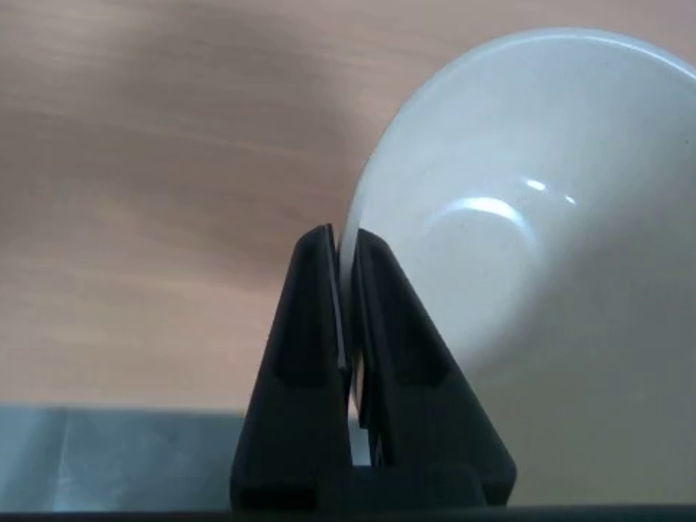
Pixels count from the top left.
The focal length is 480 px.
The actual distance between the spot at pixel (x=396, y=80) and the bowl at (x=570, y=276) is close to 18.4 centimetres.
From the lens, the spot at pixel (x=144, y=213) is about 22.5 centimetres away.
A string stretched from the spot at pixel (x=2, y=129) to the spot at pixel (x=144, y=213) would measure 7.9 centimetres.
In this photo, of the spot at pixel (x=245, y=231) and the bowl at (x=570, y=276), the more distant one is the spot at pixel (x=245, y=231).
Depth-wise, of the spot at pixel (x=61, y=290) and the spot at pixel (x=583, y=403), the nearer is the spot at pixel (x=583, y=403).
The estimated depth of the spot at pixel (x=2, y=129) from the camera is 21.5 centimetres.
